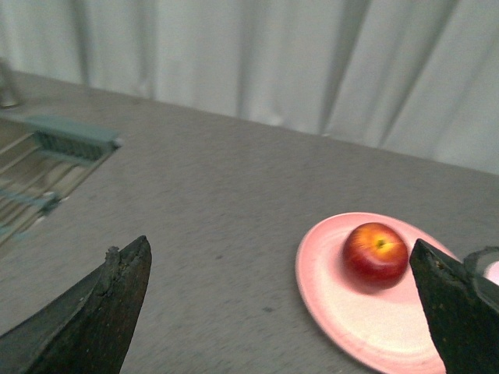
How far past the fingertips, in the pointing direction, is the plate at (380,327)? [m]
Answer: About 0.152 m.
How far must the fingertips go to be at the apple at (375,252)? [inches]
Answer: It measures 11.5 in.
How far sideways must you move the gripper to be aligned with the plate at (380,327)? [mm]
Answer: 142 mm right, approximately.
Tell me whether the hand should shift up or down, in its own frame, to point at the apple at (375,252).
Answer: Shift down.
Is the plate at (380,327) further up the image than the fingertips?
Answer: No.
